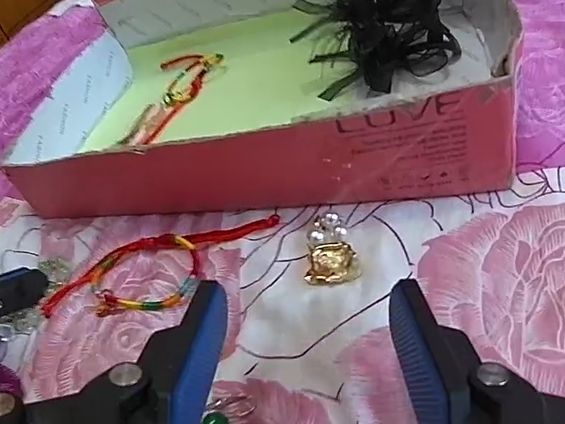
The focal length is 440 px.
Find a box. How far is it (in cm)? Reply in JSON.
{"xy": [439, 136], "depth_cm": 14.7}
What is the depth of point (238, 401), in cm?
13.5
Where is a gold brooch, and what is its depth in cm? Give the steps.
Pixel: (334, 263)
Edge pixels: (309, 248), (353, 248)
Size in pixels = 353 - 309 = 44 px
Real size ≈ 1.7 cm
Distance from the camera = focal length * real size / size in pixels = 440 * 1.7 / 44 = 17.0 cm
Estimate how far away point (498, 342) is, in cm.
12.0
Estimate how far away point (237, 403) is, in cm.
13.4
